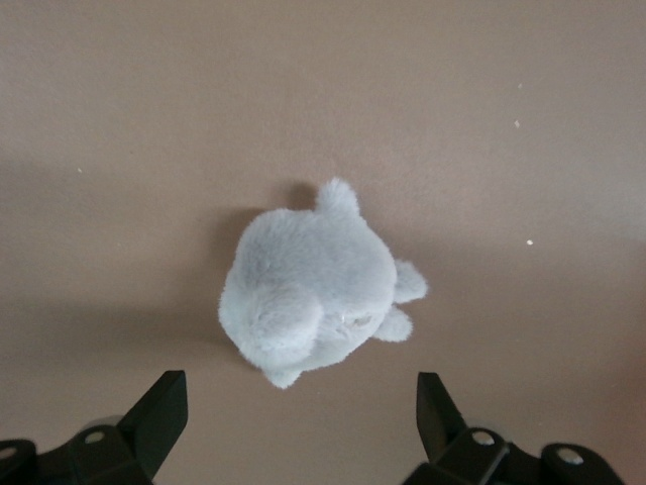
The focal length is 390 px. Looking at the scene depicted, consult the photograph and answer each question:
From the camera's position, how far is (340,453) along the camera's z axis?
26.3 cm

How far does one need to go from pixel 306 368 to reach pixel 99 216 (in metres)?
0.129

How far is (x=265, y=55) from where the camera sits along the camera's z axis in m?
0.208

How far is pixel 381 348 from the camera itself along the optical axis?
259mm

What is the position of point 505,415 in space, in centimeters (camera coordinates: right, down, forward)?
(14.0, 13.2, 30.3)

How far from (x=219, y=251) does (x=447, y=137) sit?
0.515 ft

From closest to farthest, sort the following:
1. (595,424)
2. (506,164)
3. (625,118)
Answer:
(506,164) < (625,118) < (595,424)

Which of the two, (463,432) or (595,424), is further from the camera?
(595,424)

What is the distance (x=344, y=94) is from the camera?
224 millimetres

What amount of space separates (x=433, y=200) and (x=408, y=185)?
2.1 cm

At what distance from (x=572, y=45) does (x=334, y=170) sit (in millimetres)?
191

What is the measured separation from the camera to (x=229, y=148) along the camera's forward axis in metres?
0.210

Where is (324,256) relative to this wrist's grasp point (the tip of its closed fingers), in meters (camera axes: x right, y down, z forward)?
(0.010, -0.058, 0.012)

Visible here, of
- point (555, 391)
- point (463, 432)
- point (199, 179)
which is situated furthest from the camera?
point (555, 391)

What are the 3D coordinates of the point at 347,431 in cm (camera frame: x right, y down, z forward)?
(1.4, 12.5, 26.2)

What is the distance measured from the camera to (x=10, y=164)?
0.600ft

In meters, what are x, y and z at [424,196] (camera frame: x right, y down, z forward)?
(0.063, -0.032, 0.250)

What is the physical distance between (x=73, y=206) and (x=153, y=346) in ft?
0.276

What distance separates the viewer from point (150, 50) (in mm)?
192

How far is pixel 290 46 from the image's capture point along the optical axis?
0.211 meters

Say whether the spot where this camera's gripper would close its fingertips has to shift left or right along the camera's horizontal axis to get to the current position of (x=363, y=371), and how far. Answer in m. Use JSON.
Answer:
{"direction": "right", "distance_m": 0.035}

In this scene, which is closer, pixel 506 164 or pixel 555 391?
pixel 506 164

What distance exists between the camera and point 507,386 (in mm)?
298

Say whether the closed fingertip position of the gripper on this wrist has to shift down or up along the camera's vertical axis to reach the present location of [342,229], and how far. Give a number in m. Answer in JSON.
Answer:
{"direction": "up", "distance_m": 0.070}

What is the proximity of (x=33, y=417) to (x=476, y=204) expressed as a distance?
11.30 inches

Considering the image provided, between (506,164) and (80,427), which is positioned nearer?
(80,427)

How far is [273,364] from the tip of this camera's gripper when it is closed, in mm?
19
